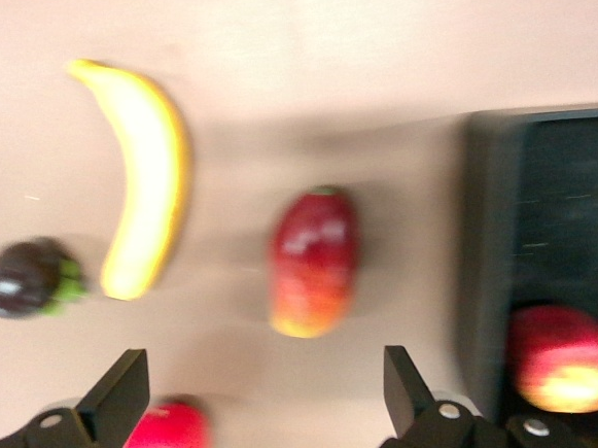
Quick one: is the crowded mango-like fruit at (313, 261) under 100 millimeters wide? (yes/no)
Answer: Yes.
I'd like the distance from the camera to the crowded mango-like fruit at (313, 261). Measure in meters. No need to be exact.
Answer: Approximately 0.27 meters.
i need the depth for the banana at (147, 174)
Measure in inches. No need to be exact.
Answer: Approximately 11 inches.
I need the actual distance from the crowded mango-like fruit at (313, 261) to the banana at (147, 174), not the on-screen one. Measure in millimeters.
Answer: Approximately 133 millimeters.
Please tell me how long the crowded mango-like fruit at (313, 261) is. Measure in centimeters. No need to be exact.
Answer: Approximately 11 centimeters.
